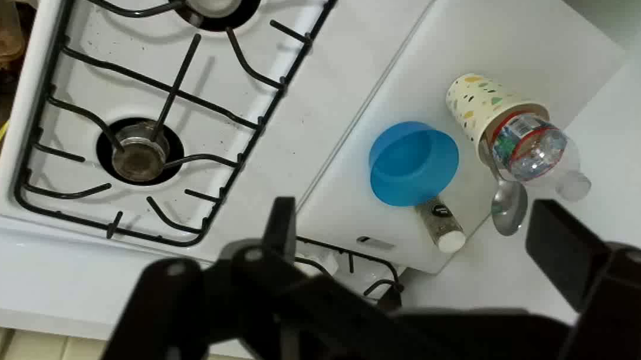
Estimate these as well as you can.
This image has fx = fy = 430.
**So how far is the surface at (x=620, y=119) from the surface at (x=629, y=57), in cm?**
8.2 centimetres

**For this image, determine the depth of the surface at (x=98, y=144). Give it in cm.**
52.4 centimetres

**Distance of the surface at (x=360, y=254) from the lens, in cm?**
67.2 centimetres

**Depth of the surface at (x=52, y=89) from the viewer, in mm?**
478 millimetres

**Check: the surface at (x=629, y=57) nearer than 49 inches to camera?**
Yes

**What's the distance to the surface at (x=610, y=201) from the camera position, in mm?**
522 millimetres

